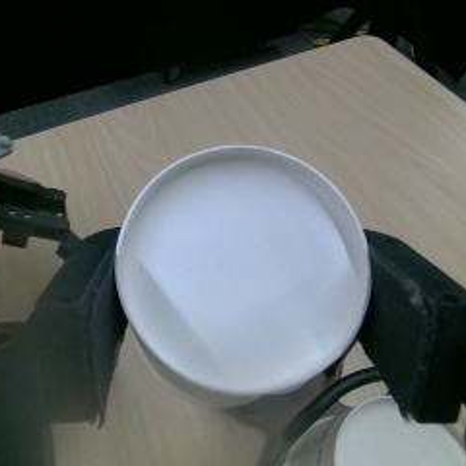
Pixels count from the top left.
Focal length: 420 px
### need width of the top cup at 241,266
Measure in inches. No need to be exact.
Approx. 2 in.

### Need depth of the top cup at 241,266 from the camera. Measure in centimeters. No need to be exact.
Approx. 8 cm.

